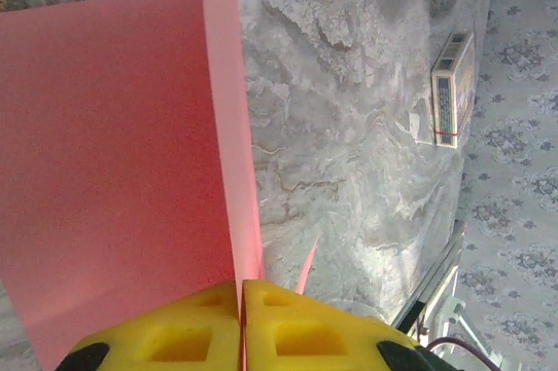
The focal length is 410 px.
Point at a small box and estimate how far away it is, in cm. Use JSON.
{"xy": [453, 72], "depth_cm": 32.5}
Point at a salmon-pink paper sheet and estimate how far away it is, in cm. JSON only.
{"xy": [90, 118], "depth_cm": 10.1}
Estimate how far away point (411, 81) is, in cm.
30.3
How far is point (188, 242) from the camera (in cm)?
13.5
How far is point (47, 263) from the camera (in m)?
0.104
